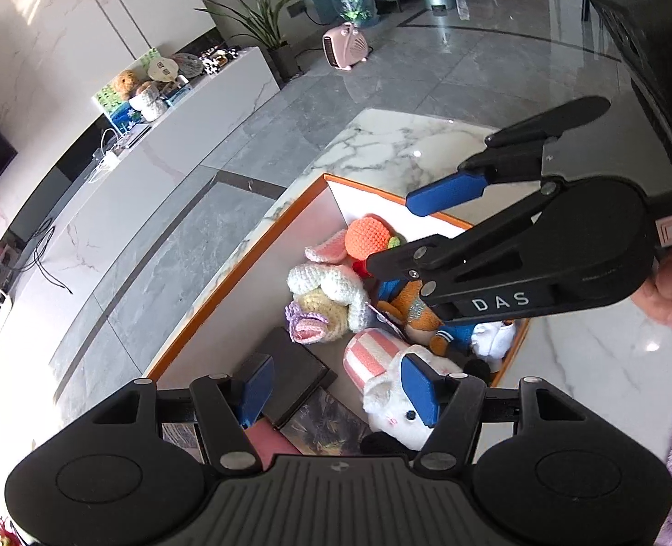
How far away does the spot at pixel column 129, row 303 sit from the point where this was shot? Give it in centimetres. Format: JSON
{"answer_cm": 114.3}

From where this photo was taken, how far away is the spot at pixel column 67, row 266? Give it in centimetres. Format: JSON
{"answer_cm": 123.7}

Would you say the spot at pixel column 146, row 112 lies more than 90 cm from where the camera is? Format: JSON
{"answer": true}

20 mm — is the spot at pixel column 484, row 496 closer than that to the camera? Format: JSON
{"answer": false}

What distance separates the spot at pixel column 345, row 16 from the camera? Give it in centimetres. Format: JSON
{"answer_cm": 181.6}

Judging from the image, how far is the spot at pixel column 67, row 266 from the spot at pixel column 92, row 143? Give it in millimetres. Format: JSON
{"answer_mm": 684}

